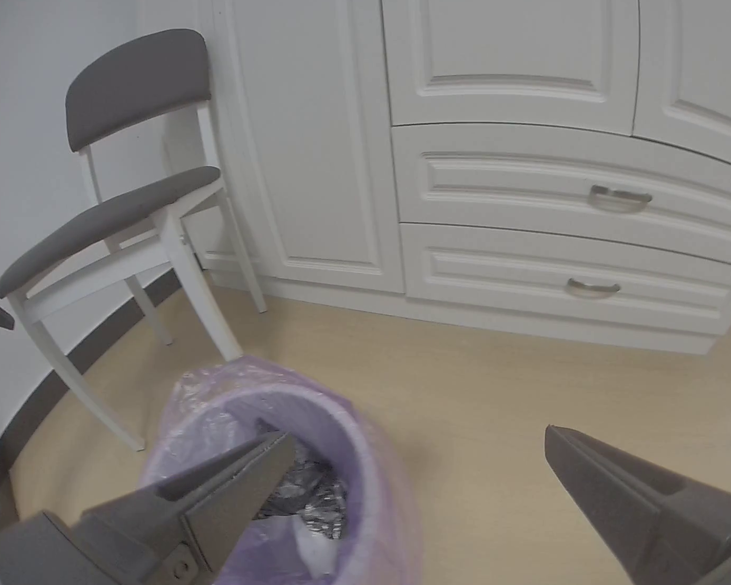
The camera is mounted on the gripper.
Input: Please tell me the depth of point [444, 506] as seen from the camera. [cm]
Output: I'd estimate 32.4cm.
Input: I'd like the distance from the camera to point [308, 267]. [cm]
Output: Maybe 72.7cm.
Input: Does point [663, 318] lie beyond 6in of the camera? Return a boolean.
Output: true
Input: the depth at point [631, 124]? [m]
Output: It's about 0.249m away.
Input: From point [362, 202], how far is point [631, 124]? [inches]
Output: 19.8in
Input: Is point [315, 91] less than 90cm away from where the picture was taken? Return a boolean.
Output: true
